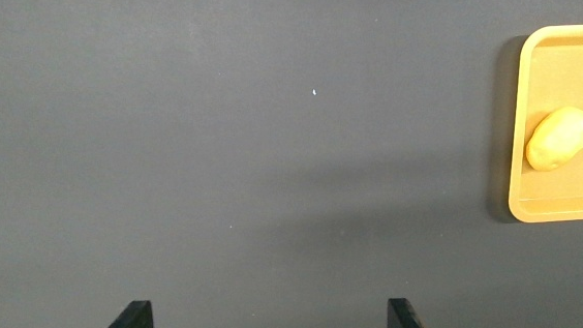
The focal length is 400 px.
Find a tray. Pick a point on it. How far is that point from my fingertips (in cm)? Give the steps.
Where the fingertips would meet: pixel (271, 325), depth ≈ 16.4 cm
Tray: pixel (573, 63), depth ≈ 54.0 cm
Forward = object depth − fingertip depth = 54.0 − 16.4 = 37.6 cm
Right of the fingertips ≈ 38.7 cm
Down from the fingertips ≈ -21.3 cm
Distance = √(forward² + right² + down²) = √(37.6² + 38.7² + (-21.3)²) = 58.0 cm
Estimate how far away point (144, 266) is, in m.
0.584
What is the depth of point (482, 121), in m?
0.557
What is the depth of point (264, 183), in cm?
56.3
